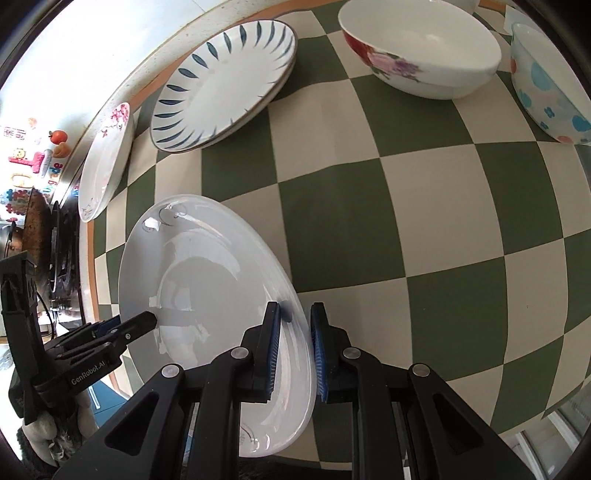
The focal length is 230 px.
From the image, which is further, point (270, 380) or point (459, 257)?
point (459, 257)

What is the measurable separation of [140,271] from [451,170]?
253 mm

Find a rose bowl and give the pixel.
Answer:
(421, 48)

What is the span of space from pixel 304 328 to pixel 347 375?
0.038 m

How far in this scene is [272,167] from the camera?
156 mm

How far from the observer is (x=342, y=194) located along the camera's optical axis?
139 mm

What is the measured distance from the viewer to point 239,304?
144 mm

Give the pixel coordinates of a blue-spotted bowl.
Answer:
[547, 85]

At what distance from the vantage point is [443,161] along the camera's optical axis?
4.50 inches

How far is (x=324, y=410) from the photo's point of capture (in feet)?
0.458

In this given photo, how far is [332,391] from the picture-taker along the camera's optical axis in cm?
6.4

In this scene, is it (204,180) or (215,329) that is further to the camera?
(204,180)

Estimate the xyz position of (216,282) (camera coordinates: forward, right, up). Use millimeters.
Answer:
(150, -53, -20)

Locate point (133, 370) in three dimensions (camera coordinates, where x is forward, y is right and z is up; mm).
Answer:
(236, -231, -168)

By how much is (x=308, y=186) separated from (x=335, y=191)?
1.8cm

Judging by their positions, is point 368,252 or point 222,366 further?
point 368,252

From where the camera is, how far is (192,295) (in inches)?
6.30

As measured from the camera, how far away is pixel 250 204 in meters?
0.162

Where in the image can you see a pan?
(37,229)

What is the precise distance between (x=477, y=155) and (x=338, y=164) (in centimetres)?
10.0
